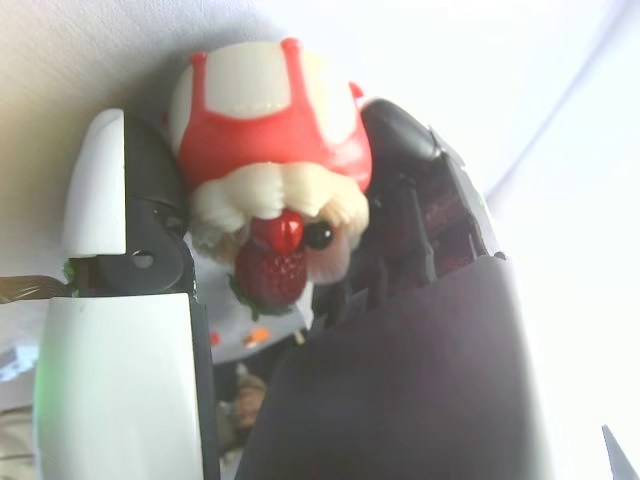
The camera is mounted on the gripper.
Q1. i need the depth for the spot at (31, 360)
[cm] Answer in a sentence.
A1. Measured from the camera, the spot at (31, 360) is 22.3 cm away.

